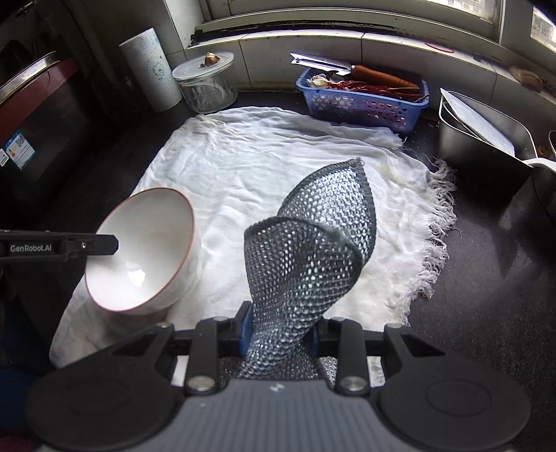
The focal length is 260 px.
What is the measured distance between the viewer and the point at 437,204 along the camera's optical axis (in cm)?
21.7

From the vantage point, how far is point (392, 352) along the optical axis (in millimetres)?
69

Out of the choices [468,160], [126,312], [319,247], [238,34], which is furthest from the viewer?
[238,34]

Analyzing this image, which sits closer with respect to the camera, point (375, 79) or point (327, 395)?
point (327, 395)

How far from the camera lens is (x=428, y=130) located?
27.7cm

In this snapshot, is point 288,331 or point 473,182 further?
point 473,182

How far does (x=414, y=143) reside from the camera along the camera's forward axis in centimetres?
26.6

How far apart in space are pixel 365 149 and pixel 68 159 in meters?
0.532

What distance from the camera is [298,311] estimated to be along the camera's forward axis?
9.2 centimetres

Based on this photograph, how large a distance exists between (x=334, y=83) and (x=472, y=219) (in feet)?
0.762

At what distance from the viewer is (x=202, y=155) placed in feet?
1.034

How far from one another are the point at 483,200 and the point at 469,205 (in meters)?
0.025

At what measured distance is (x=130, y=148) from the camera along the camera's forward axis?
0.381 m

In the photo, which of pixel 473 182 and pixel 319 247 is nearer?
pixel 319 247

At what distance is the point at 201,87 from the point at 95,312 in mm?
338

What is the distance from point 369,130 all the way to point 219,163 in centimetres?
18.4

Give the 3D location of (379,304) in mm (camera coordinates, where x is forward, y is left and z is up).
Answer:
(184, -78, -45)

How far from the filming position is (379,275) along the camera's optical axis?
0.642 ft

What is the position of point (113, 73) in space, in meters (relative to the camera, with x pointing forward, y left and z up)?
(0.397, 0.369, 0.384)

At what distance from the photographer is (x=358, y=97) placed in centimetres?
25.1

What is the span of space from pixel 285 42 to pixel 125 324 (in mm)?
427

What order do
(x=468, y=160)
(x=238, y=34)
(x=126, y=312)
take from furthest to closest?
(x=238, y=34) → (x=468, y=160) → (x=126, y=312)

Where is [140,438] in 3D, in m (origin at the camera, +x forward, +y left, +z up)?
(0.034, 0.027, -0.037)
